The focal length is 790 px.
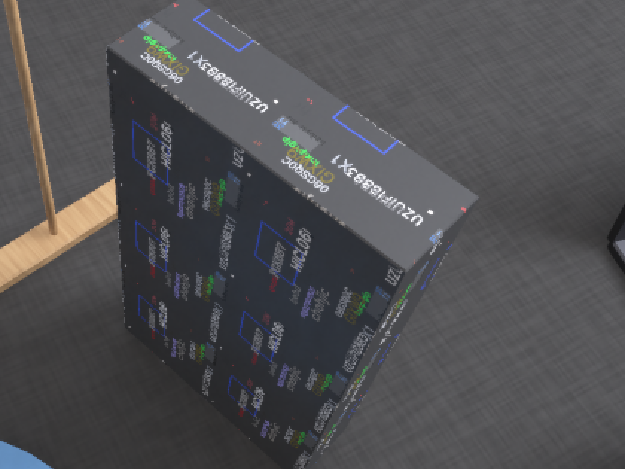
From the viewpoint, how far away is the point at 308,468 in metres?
0.558

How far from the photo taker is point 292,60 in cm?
80.4

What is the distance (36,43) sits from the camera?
2.499 feet

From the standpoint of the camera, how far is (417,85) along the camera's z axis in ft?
2.659

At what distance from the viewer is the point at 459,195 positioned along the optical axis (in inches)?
14.09

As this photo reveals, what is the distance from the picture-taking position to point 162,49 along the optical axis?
14.95 inches

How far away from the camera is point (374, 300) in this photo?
14.06 inches

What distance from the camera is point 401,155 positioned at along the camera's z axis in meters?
0.366

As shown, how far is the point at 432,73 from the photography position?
32.42 inches

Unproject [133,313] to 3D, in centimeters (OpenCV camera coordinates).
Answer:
(-13.2, 5.8, 57.3)
